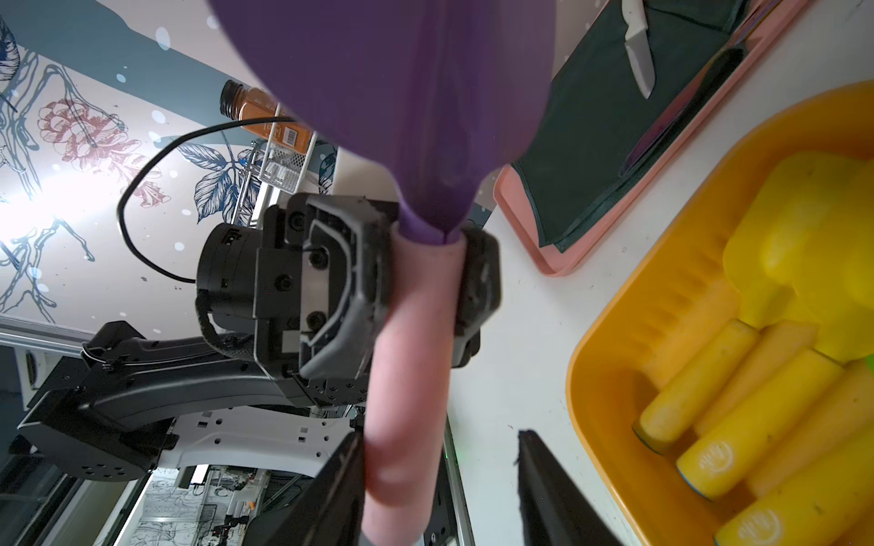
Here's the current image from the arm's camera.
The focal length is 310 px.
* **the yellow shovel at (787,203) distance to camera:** 0.180 m
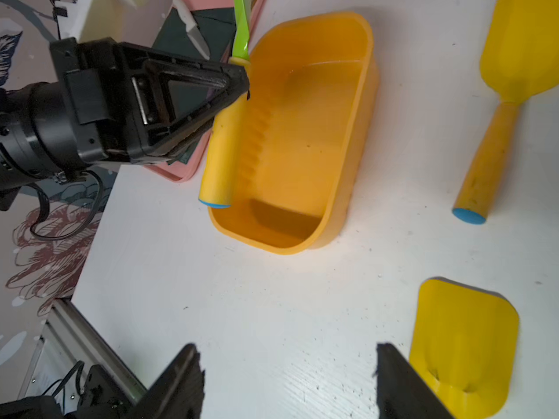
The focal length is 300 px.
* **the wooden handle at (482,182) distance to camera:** 0.237 m
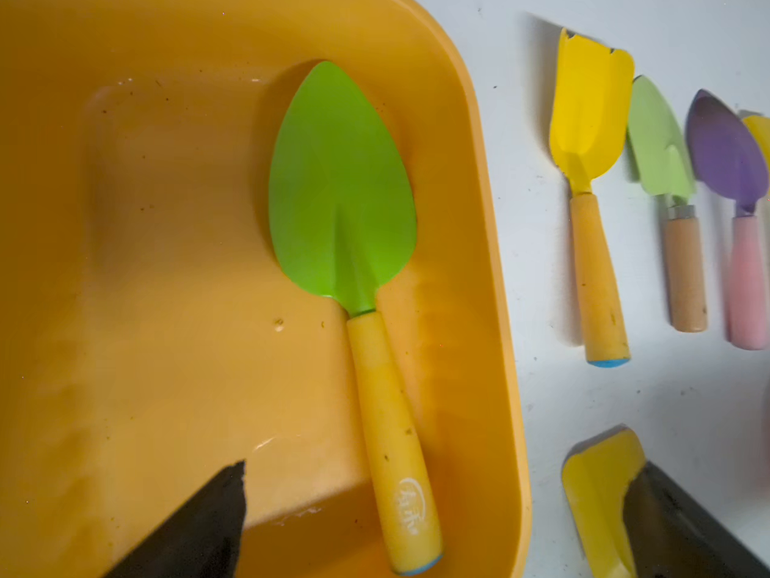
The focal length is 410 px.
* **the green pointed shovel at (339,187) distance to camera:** 0.192 m
